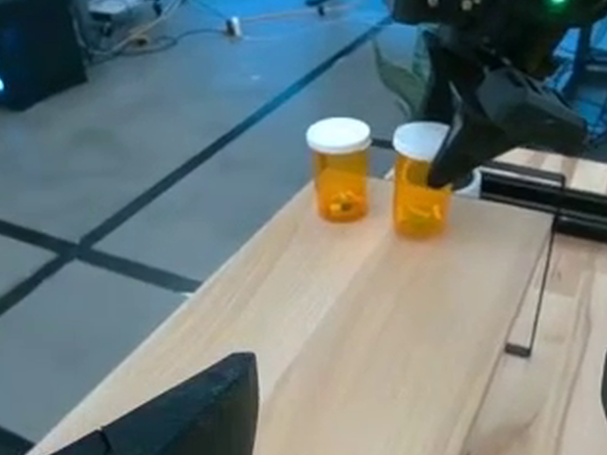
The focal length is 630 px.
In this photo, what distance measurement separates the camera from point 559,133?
1.014 feet

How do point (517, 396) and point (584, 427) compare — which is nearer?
point (584, 427)

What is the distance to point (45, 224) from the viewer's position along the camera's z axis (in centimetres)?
236.5

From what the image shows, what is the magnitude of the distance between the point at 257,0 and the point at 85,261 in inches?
115.11

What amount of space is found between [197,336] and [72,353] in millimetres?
1552

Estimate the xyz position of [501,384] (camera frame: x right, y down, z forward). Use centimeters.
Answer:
(17.0, 13.4, 51.2)

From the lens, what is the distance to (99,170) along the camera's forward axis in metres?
2.682

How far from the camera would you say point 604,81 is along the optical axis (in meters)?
2.839

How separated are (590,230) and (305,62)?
121.08 inches

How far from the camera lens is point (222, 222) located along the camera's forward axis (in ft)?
7.541

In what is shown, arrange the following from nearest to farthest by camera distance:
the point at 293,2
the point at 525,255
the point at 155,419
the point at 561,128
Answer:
the point at 155,419 < the point at 561,128 < the point at 525,255 < the point at 293,2

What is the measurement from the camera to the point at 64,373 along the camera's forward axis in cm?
172.6

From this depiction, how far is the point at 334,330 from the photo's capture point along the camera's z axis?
0.371m

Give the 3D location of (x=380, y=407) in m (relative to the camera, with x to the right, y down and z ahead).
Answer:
(0.040, 0.094, 0.318)

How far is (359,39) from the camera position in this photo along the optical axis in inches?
154.43

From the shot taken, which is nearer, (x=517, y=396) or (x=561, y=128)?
(x=561, y=128)

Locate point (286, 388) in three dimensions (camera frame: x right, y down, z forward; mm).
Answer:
(-9, 87, 336)

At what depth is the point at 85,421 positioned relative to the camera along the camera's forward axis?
1.078 feet

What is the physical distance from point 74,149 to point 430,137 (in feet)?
8.806

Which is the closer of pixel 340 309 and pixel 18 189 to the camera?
pixel 340 309

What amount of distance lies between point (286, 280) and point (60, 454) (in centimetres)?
34.5

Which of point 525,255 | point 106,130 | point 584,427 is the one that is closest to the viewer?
point 525,255
